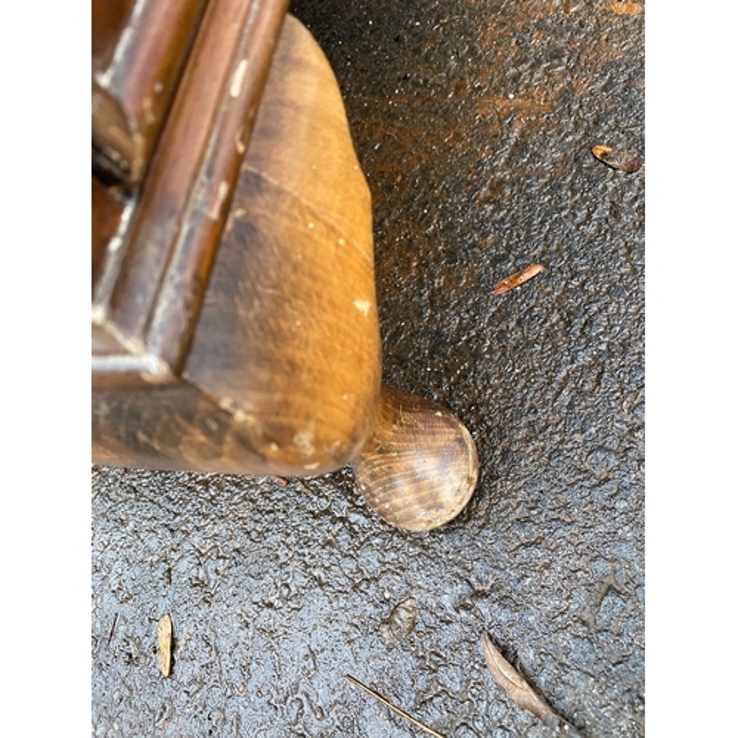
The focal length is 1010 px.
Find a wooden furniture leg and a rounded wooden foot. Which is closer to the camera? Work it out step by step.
Wooden furniture leg: pixel (292, 331), depth ≈ 30.3 cm
Rounded wooden foot: pixel (416, 464), depth ≈ 41.9 cm
Comparison: 30.3 < 41.9
Closer to the camera: wooden furniture leg
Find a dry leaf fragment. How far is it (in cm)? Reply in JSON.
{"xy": [166, 644], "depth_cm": 47.8}
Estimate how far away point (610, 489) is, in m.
0.43
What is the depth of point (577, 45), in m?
0.45
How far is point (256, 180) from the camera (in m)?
0.30
